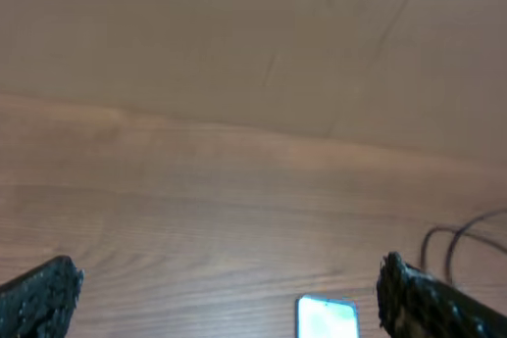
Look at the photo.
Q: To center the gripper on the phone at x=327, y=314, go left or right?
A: Right for the phone at x=327, y=314.
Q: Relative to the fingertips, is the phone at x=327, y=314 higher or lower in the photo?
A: In the photo, the phone at x=327, y=314 appears lower than the fingertips.
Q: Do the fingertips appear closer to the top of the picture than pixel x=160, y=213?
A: No.
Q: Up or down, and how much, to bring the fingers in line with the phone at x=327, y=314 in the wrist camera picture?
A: Just 0.267 m down.
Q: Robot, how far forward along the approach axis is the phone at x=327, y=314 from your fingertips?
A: Roughly 0.196 m.
